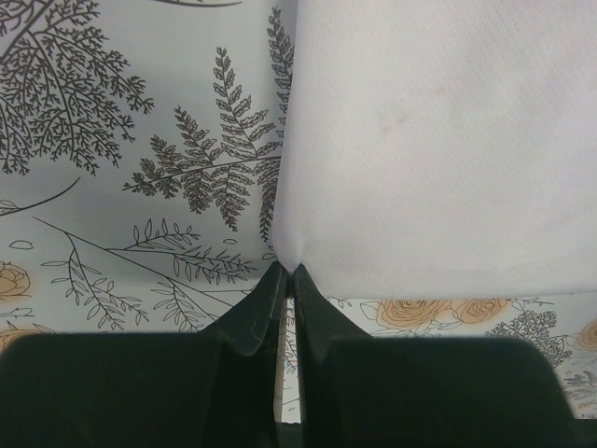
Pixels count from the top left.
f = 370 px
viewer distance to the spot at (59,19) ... 9.0 centimetres
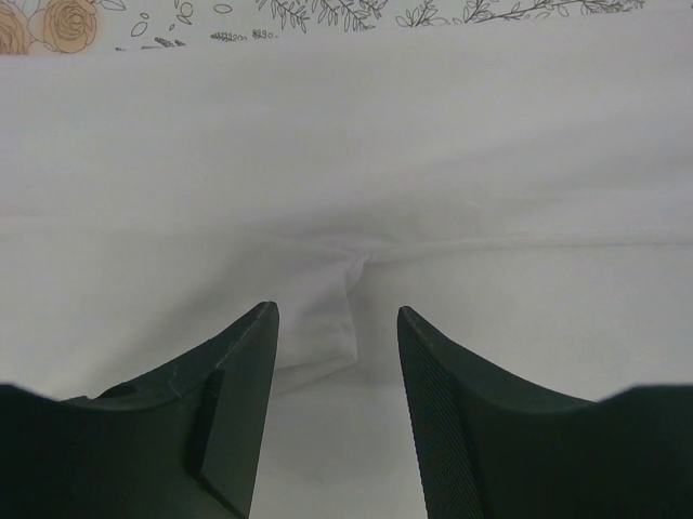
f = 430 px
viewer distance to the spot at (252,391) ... 11.0 centimetres
